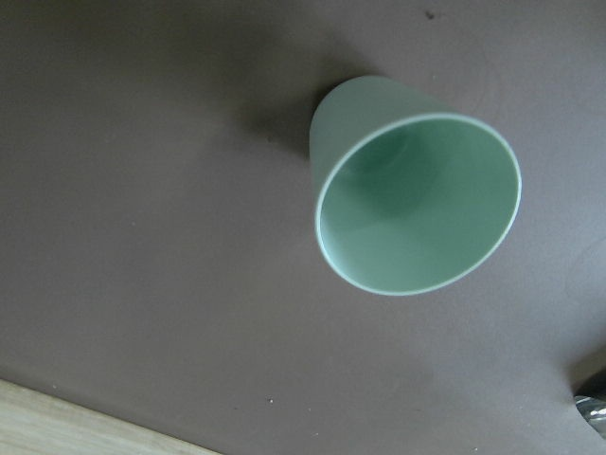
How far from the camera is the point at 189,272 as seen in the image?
0.860 feet

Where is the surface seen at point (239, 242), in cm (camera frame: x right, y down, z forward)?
(-3.8, 0.9, 25.5)

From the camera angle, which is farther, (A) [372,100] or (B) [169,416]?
(B) [169,416]

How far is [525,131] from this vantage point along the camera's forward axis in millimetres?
243

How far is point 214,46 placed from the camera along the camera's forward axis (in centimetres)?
19.6

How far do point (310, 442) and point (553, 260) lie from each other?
0.25 metres

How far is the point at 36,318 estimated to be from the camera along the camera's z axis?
10.41 inches

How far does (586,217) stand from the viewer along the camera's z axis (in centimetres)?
28.5

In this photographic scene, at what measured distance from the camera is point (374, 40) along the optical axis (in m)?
0.20

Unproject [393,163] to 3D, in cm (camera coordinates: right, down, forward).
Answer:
(4.8, -3.4, 23.8)

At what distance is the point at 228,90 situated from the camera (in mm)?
207

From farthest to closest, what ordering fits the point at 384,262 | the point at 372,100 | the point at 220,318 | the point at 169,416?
the point at 169,416 > the point at 220,318 > the point at 384,262 > the point at 372,100

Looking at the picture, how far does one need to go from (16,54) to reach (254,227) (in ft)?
0.45

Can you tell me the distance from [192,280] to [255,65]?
0.432ft

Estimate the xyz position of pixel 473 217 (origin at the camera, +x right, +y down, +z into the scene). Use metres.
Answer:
(0.071, -0.004, 0.184)

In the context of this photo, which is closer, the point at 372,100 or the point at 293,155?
the point at 372,100

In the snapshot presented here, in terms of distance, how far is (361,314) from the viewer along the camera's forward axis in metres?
0.30

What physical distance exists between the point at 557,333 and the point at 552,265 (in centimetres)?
7.7

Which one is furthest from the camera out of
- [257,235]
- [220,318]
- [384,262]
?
[220,318]

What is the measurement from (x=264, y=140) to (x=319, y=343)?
6.25 inches

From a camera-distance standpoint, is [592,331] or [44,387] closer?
[44,387]

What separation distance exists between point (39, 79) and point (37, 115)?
17 millimetres

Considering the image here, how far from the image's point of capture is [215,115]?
0.21 meters
